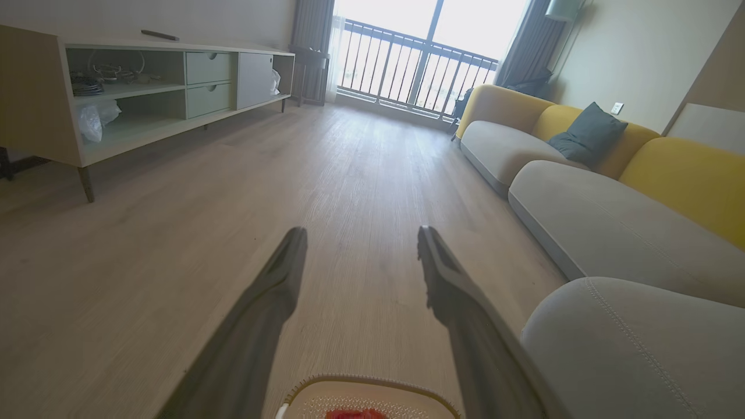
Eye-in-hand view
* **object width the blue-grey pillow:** 0.37 meters
